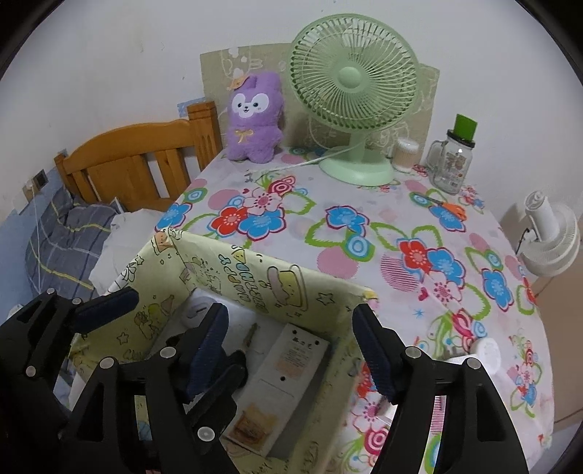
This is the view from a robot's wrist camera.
The distance between the lens and the spot at pixel 254,392 is 15.4 centimeters.
The distance between the lens and the spot at pixel 202,314 is 21.8 centimeters.
The distance between the lens and the spot at pixel 342,160 is 44.6 centimeters.
The distance between the lens and the spot at pixel 294,288 is 16.7 centimeters.
The distance between the lens and the spot at pixel 476,238 is 31.6 centimeters.
The distance between the lens and the spot at pixel 456,153 is 35.1 centimeters.
The camera is separated from the spot at pixel 430,274 by 26.6 centimeters.
